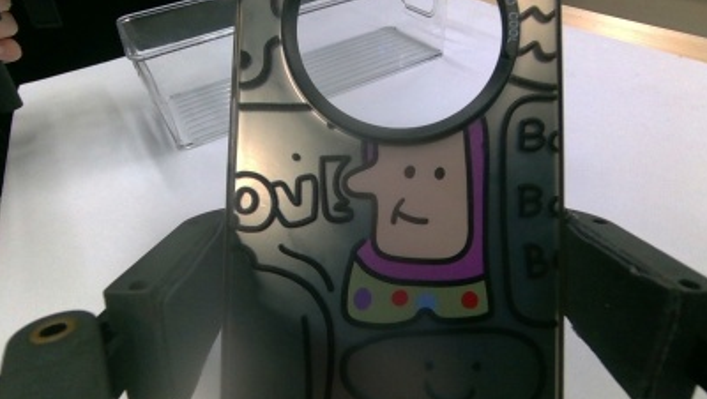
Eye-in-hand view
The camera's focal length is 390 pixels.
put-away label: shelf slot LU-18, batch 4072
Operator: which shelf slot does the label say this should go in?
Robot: it should go in slot LU-18.
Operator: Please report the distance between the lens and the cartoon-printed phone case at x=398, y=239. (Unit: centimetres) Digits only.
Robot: 7.5
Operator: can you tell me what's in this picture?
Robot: a gripper is holding a phone case printed with a cartoon character above a white table, with a clear plastic bin behind it.
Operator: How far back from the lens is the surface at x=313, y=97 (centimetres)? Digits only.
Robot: 7.7
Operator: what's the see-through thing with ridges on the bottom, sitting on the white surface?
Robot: a clear plastic bin
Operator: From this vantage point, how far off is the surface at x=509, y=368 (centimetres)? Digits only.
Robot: 7.3
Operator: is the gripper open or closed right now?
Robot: it's partly open, with its fingers on either side of the phone case.
